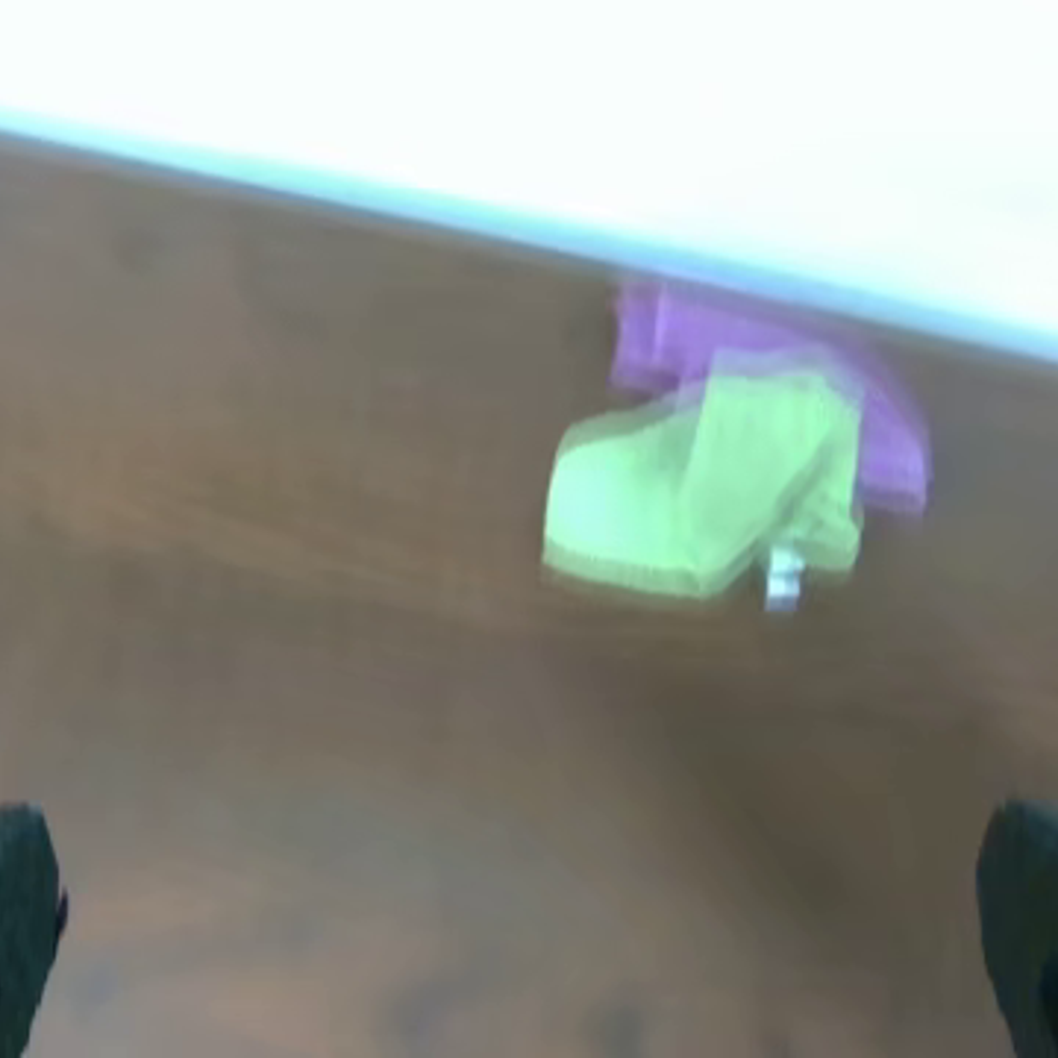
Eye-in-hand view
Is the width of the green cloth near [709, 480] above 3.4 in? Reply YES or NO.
YES

